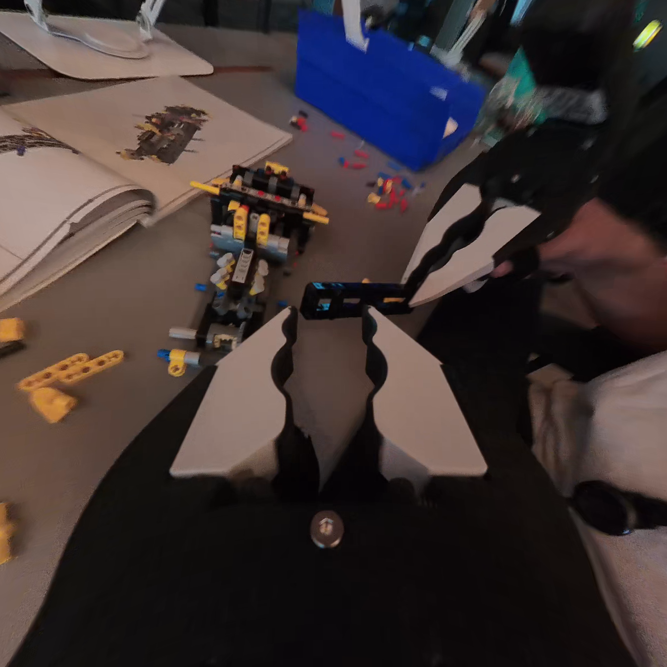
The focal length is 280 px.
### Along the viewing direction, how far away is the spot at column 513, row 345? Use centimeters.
26.8 cm.

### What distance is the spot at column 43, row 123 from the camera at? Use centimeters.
26.8 cm.

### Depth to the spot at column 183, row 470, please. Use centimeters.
6.2 cm.

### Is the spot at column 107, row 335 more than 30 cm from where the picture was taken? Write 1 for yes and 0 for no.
0

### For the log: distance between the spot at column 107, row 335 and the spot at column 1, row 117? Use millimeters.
192 mm.

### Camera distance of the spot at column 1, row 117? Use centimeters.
20.9 cm.

